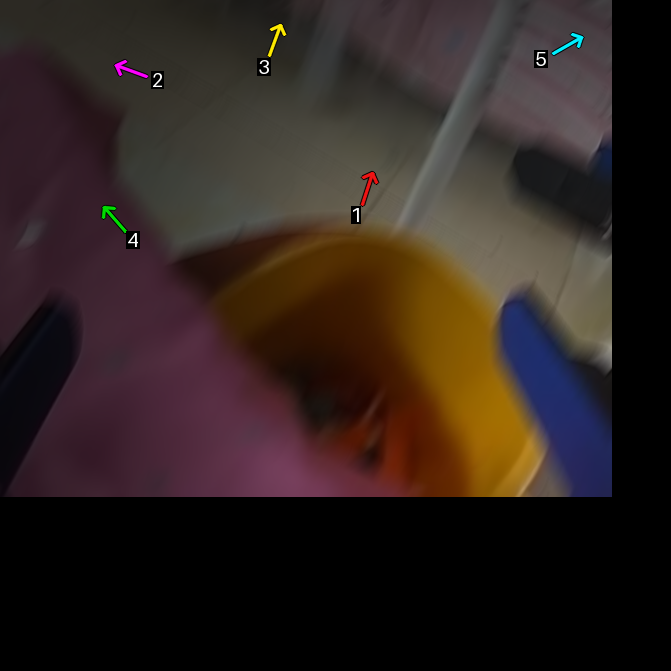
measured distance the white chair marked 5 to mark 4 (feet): 1.3
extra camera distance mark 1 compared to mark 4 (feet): 3.3
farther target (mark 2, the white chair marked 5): mark 2
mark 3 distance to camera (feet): 4.1
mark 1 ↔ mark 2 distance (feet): 2.5
